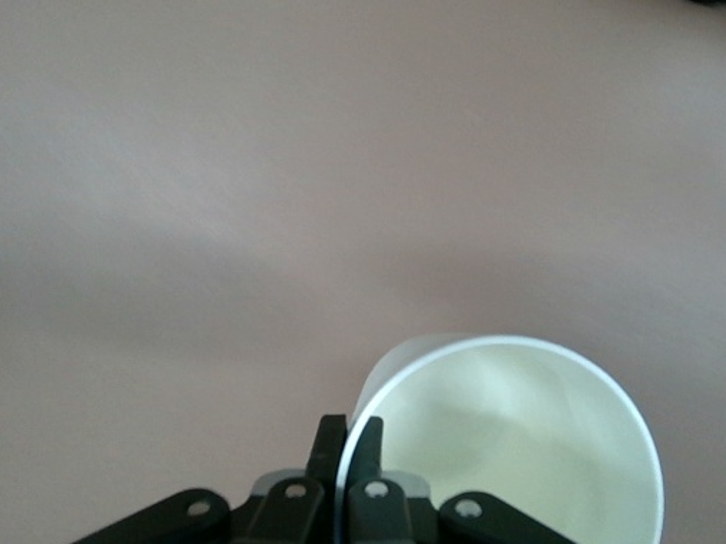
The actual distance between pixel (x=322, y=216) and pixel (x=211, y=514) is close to 24.7 cm.
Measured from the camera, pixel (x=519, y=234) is 34.7 cm away.
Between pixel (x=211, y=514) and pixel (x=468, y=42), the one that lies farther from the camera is pixel (x=468, y=42).
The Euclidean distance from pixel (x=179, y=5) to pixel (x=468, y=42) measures 17.9 cm.
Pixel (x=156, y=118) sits 33.9 cm from the camera.
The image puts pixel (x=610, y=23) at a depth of 34.0 cm.
